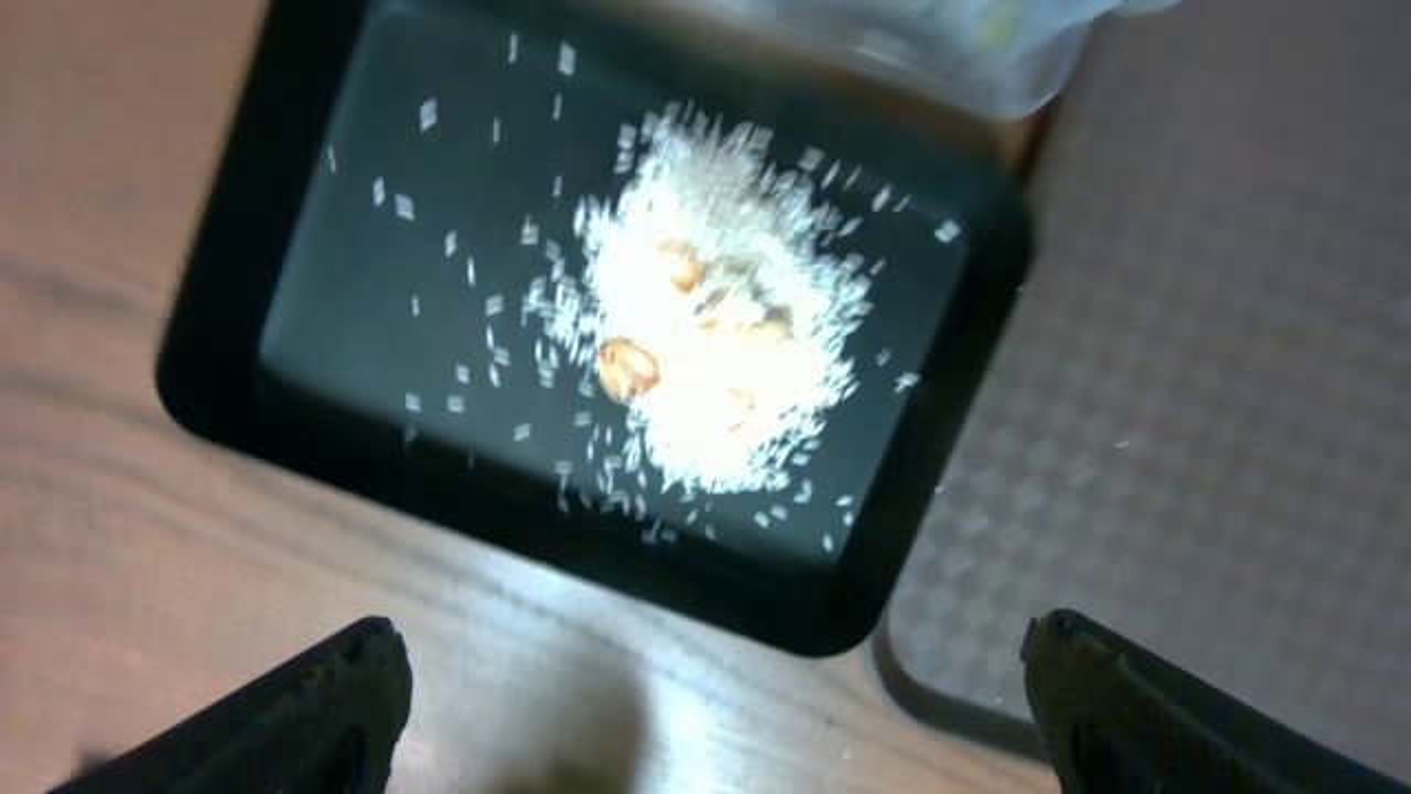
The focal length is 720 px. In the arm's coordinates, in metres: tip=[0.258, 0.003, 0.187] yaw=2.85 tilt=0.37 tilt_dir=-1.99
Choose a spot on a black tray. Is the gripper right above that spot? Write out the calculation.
Black tray: at (300, 351)
Where the gripper would land: (684, 439)
Gap right in the image ≈ -0.152 m
Gap up in the image ≈ 0.034 m
Image right, in the arm's axes = (cos(yaw), sin(yaw)) = (cos(2.85), sin(2.85)) = (-0.958, 0.287)
Image up, in the arm's axes = (-sin(yaw), cos(yaw)) = (-0.287, -0.958)
Move = gap right × image right + gap up × image up = -0.152 × (-0.958, 0.287) + 0.034 × (-0.287, -0.958) = (0.136, -0.076) m
Target = tip + move = (0.258, 0.003) + (0.136, -0.076) = (0.394, -0.073) m
Length of the move = √(0.136² + (-0.076)²) = 0.156 m
Lined up (within 0.02 m)? 0.156 ≥ 0.02, so no
